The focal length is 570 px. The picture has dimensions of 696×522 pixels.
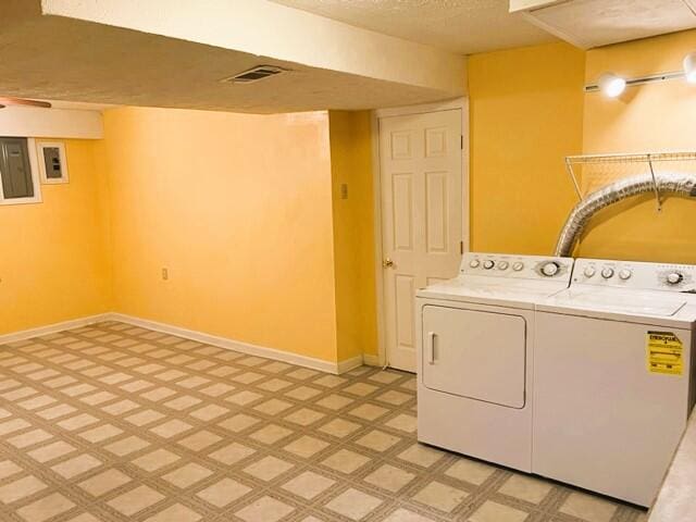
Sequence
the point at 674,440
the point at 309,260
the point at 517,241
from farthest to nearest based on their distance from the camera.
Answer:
the point at 309,260, the point at 517,241, the point at 674,440

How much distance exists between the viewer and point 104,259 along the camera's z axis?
21.6 ft

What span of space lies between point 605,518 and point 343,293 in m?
2.48

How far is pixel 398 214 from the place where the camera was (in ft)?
14.3

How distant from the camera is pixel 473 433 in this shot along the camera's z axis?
3047mm

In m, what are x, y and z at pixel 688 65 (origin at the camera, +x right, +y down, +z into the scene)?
(1.63, -0.93, 2.70)

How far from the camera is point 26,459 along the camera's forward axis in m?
3.31

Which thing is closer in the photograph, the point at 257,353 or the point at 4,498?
the point at 4,498

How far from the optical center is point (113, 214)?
253 inches

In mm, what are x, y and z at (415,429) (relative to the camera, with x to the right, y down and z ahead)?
(420, 1038, 3496)

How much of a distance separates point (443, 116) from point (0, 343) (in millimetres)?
4905

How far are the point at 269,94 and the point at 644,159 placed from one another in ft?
6.92

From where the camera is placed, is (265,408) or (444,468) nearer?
(444,468)

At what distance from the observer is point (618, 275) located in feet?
9.64

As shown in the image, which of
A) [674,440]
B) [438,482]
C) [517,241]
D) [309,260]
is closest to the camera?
[674,440]

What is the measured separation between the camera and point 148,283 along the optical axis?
612 centimetres

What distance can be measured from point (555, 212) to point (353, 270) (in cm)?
169

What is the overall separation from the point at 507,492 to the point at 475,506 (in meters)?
0.20

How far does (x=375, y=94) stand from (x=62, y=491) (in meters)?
2.85

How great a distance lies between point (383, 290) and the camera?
4.56 m

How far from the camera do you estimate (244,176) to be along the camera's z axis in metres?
4.91

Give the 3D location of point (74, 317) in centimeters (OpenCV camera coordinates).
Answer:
(-308, 63, 636)

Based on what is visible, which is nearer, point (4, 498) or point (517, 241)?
point (4, 498)
